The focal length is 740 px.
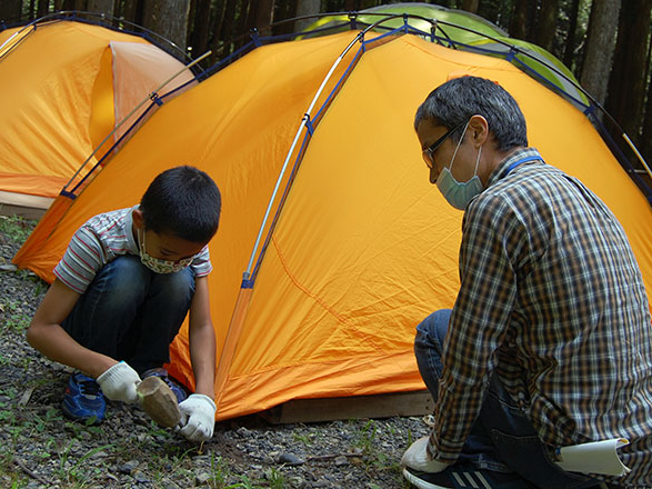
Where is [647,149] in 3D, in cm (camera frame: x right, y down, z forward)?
(634, -188, 1426)

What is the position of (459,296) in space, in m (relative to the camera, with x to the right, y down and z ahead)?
(0.34, 0.13, 1.88)

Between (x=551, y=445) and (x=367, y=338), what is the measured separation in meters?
1.16

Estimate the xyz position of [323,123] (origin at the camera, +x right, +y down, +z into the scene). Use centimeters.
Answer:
(-1, -52, 321)

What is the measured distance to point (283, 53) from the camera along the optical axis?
3846 mm

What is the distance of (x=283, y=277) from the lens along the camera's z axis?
9.59 ft

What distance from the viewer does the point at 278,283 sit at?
2.91 metres

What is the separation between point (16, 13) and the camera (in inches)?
531

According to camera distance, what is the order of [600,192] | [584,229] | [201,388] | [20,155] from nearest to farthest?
[584,229]
[201,388]
[600,192]
[20,155]

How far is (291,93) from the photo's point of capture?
3.41 meters

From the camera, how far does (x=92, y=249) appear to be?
238 centimetres

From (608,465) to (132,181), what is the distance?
2788mm

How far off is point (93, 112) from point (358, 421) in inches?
171

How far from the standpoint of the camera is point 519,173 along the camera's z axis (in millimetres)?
1845

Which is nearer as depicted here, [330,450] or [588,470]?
[588,470]

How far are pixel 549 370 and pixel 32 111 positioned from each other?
17.2ft

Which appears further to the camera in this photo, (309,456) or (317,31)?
(317,31)

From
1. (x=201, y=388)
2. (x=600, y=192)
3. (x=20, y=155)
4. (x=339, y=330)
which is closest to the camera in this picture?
(x=201, y=388)

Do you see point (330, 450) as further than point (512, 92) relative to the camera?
No

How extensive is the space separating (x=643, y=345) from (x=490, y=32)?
5272mm

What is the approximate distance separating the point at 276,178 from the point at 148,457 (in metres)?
1.26

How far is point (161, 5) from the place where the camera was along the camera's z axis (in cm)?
792

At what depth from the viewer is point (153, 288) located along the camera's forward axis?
2.47 meters
